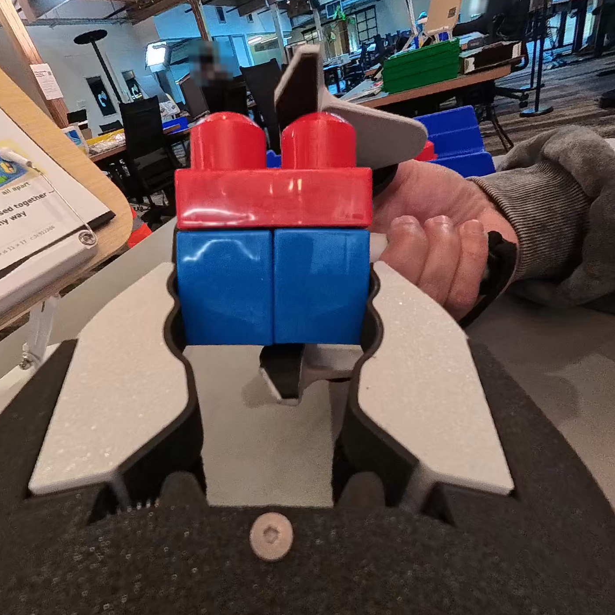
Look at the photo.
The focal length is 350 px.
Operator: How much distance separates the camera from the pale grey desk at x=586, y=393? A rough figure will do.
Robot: 0.22 m
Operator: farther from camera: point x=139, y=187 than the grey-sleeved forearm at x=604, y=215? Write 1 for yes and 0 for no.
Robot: 1
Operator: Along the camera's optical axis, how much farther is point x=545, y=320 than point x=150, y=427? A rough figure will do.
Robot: 0.20 m
